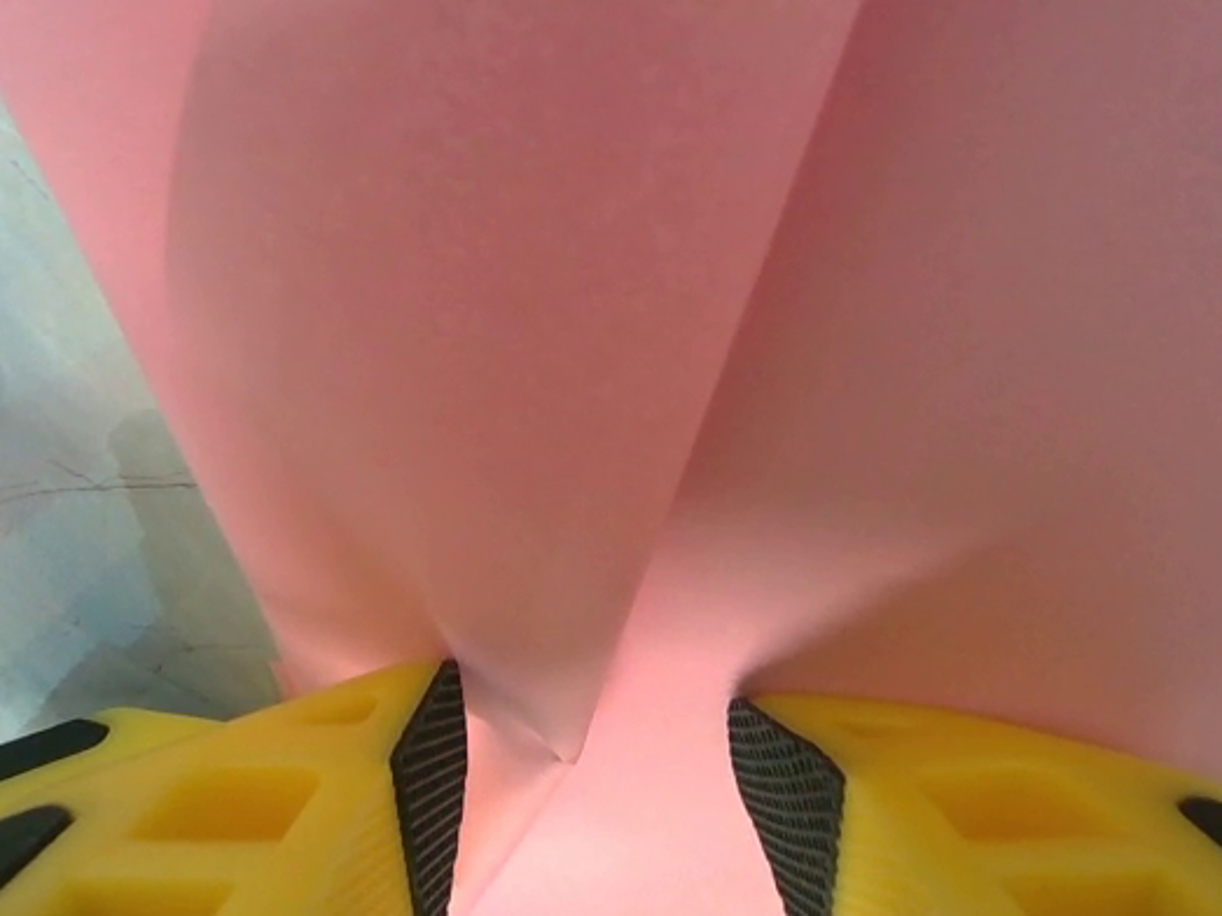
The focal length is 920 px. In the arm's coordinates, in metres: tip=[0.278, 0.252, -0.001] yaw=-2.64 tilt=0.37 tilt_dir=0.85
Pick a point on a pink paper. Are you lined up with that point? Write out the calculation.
Pink paper: pixel (571, 265)
Going straight down, the gripper lands at: (620, 706)
Error right in the picture ≈ -0.003 m
Error up in the picture ≈ 0.052 m
Picture right, in the arm's axes = (cos(yaw), sin(yaw)) = (cos(-2.64), sin(-2.64)) = (-0.877, -0.481)
Picture up, in the arm's axes = (-sin(yaw), cos(yaw)) = (0.481, -0.877)
Move = error right × picture right + error up × picture up = -0.003 × (-0.877, -0.481) + 0.052 × (0.481, -0.877) = (0.028, -0.044) m
Target = tip + move = (0.278, 0.252) + (0.028, -0.044) = (0.306, 0.208) m
Length of the move = √(0.028² + (-0.044)²) = 0.052 m
Lined up (within 0.02 m)? 0.052 ≥ 0.02, so no
